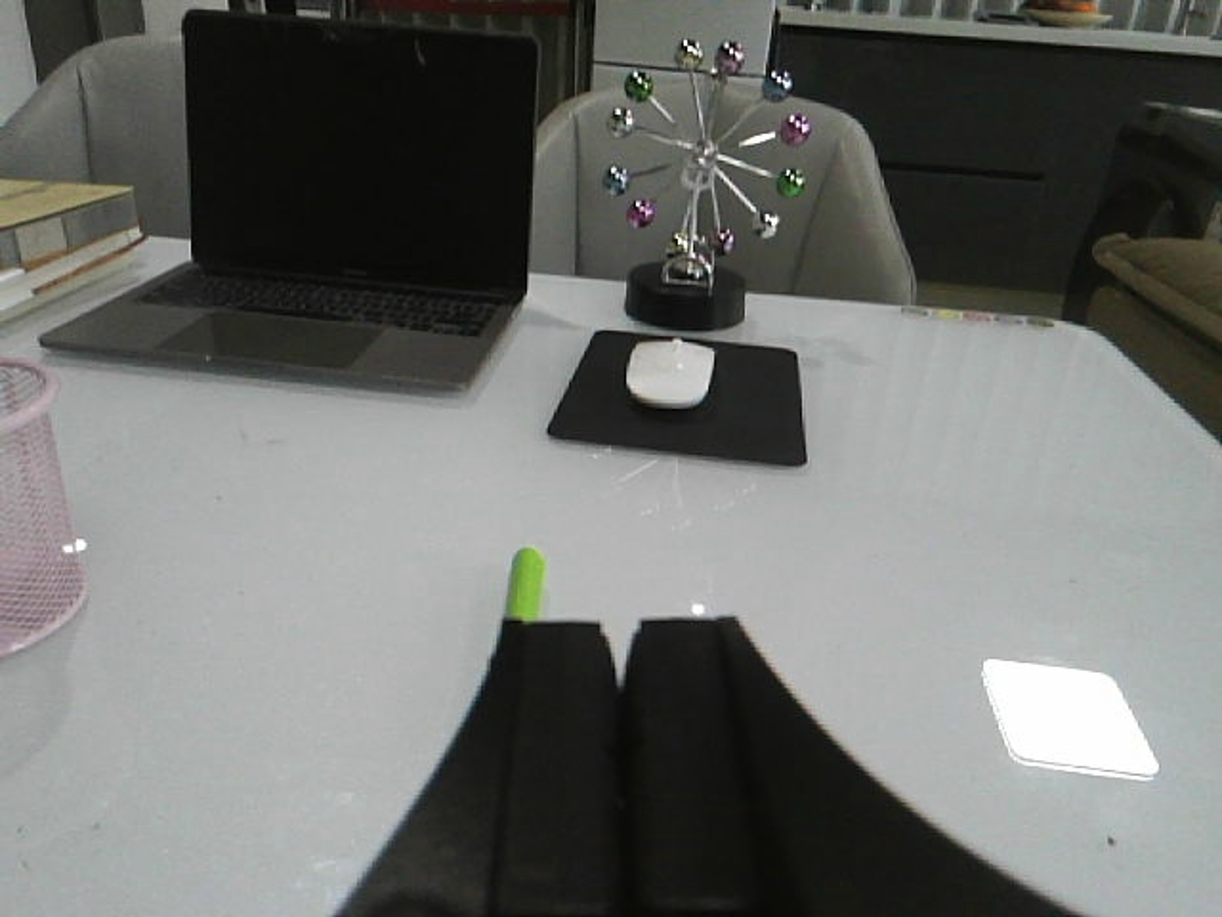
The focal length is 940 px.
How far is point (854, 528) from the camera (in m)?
0.52
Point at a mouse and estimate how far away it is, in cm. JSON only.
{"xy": [669, 373], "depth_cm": 63.5}
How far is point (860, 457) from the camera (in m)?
0.59
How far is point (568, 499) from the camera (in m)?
0.52
